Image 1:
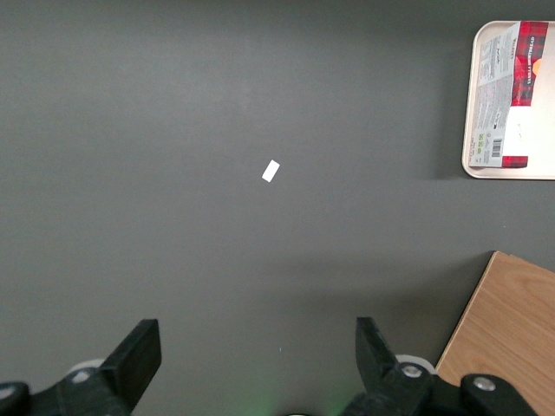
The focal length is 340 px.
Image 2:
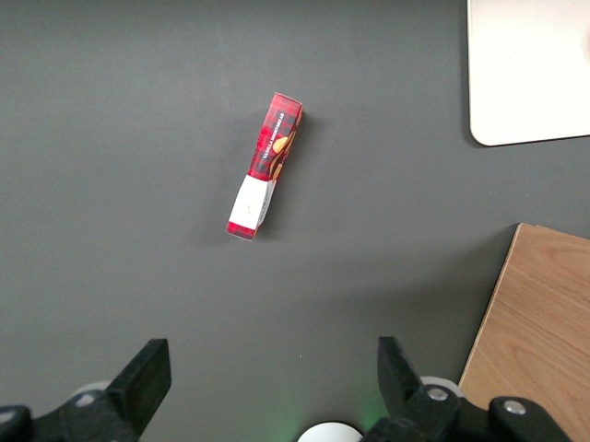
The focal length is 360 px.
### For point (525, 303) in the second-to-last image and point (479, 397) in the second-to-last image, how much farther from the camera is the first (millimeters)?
435 mm.

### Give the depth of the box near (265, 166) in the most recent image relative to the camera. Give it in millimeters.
497 mm.

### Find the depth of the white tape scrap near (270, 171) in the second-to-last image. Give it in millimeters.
613 mm.

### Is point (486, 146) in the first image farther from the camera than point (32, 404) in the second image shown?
No.

